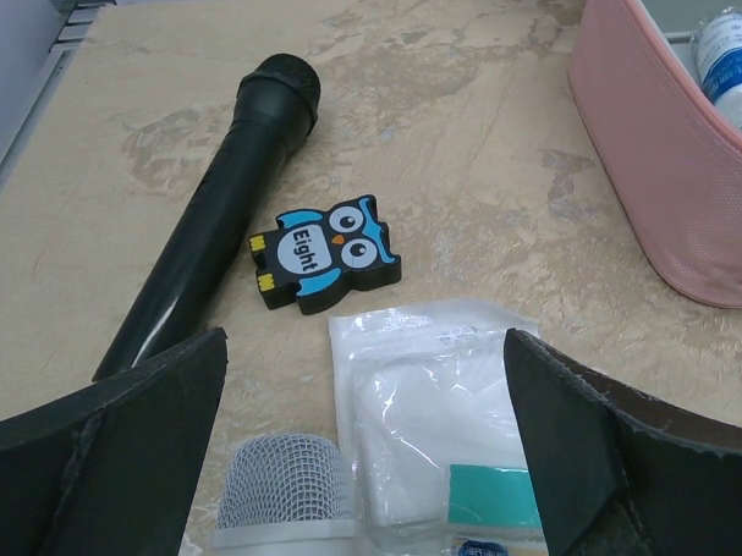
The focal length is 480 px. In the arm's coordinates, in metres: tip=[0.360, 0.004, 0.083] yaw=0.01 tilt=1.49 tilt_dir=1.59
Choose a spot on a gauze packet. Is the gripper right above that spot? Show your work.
Gauze packet: at (424, 422)
Spot straight below the gripper: (377, 405)
Error right in the image ≈ 0.019 m
Error up in the image ≈ -0.007 m
Image right, in the arm's axes = (cos(yaw), sin(yaw)) = (cos(0.01), sin(0.01)) = (1.000, 0.010)
Image up, in the arm's axes = (-sin(yaw), cos(yaw)) = (-0.010, 1.000)
Move = error right × image right + error up × image up = 0.019 × (1.000, 0.010) + (-0.007) × (-0.010, 1.000) = (0.019, -0.007) m
New position = tip + move = (0.360, 0.004) + (0.019, -0.007) = (0.379, -0.003) m
Length of the move = √(0.019² + (-0.007)²) = 0.02025 m
Lined up (within 0.02 m)? 0.02025 ≥ 0.02, so no
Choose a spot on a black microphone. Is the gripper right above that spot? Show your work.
Black microphone: at (215, 232)
Spot straight below the gripper: (377, 405)
Error right in the image ≈ -0.078 m
Error up in the image ≈ 0.083 m
Image right, in the arm's axes = (cos(yaw), sin(yaw)) = (cos(0.01), sin(0.01)) = (1.000, 0.010)
Image up, in the arm's axes = (-sin(yaw), cos(yaw)) = (-0.010, 1.000)
Move = error right × image right + error up × image up = -0.078 × (1.000, 0.010) + 0.083 × (-0.010, 1.000) = (-0.079, 0.082) m
New position = tip + move = (0.360, 0.004) + (-0.079, 0.082) = (0.281, 0.086) m
Length of the move = √((-0.079)² + 0.082²) = 0.114 m
Lined up (within 0.02 m)? 0.114 ≥ 0.02, so no
